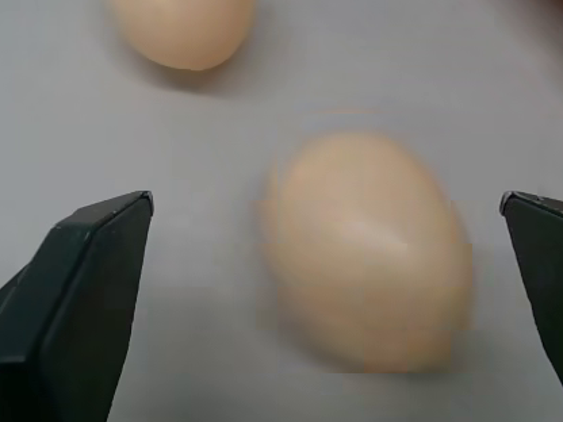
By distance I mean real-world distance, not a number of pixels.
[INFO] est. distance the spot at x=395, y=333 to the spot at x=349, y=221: 0.8 inches.
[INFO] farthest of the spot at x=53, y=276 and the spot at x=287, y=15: The spot at x=287, y=15.
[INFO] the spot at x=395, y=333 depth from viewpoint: 3.7 inches.
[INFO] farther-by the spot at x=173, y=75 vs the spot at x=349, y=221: 1.9 inches.
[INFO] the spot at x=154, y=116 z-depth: 5.3 inches.
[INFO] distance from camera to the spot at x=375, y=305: 3.6 inches.
